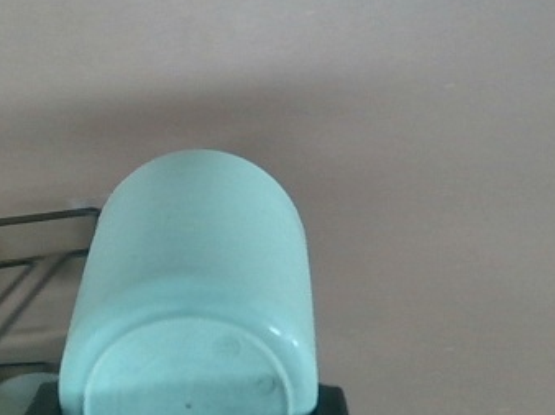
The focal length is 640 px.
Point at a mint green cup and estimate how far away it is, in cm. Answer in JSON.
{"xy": [188, 381], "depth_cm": 13.6}
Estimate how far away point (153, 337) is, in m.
0.133
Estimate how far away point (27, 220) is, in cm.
40.8
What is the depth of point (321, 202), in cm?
41.3
